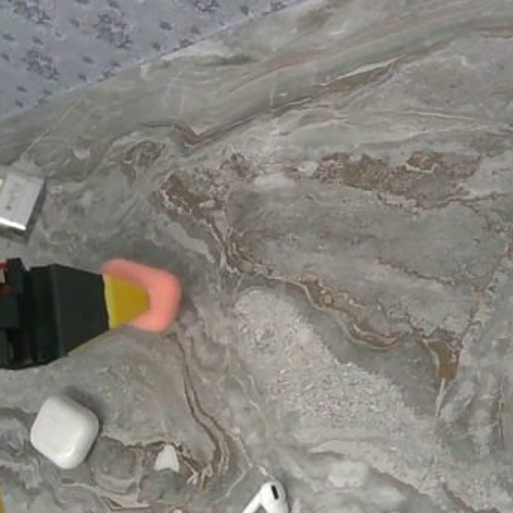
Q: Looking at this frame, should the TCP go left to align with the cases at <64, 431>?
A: yes
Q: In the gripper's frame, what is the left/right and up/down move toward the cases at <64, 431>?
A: left: 161 mm, down: 229 mm
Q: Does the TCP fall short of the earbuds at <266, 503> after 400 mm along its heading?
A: no
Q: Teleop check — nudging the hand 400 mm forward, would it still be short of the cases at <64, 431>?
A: no
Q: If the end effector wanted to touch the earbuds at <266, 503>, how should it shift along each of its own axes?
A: left: 10 mm, down: 200 mm, forward: 172 mm
